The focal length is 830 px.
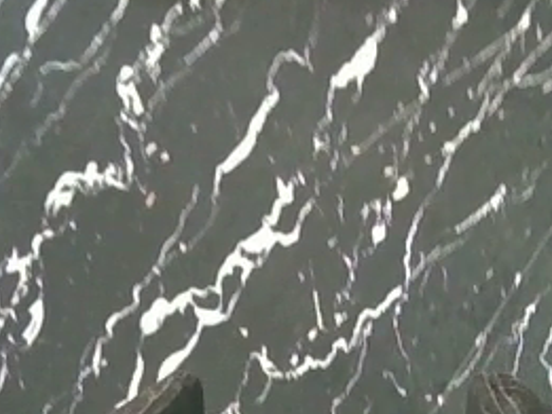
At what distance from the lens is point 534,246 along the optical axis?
1.081 feet

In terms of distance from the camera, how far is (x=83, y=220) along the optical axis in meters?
0.479

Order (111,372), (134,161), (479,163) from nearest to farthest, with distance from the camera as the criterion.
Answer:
(479,163) → (111,372) → (134,161)

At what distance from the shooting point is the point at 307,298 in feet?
1.258

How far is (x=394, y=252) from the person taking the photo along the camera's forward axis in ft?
1.197

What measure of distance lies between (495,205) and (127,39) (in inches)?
9.84

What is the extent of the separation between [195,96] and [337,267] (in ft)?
0.439

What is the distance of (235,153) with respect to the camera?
430 mm

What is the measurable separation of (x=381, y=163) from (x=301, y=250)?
0.055 m

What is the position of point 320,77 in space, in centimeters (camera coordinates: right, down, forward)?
(2.2, -6.2, 41.3)

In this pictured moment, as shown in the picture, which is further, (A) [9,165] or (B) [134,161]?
(A) [9,165]

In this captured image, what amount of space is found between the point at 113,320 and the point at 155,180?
0.077 m

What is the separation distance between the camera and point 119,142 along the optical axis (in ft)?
1.570

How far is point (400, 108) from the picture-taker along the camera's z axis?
382mm

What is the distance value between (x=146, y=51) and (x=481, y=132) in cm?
21.1

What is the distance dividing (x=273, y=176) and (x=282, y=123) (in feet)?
0.089

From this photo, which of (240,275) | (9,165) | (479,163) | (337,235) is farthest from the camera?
(9,165)

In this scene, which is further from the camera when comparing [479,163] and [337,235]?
[337,235]

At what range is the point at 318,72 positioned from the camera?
414 mm

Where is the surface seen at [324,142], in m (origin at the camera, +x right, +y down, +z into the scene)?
(0.024, -0.030, 0.401)

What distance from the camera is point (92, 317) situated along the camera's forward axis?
1.499ft

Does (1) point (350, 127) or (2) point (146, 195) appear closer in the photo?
(1) point (350, 127)

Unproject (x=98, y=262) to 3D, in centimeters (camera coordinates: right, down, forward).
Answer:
(-9.5, 3.1, 46.5)
